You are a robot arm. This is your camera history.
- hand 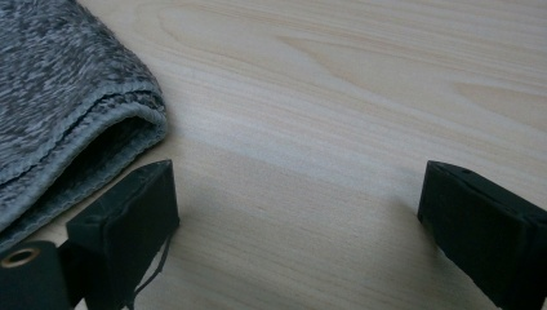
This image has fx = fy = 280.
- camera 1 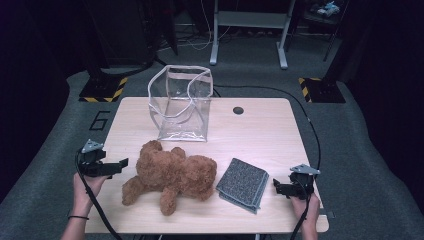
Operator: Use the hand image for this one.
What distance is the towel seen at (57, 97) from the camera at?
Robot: 111 millimeters
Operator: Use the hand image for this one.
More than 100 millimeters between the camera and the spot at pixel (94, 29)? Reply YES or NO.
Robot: YES
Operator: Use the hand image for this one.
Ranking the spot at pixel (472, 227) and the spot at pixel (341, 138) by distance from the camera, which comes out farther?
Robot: the spot at pixel (341, 138)
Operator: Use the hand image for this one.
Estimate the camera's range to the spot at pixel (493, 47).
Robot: 141 millimeters
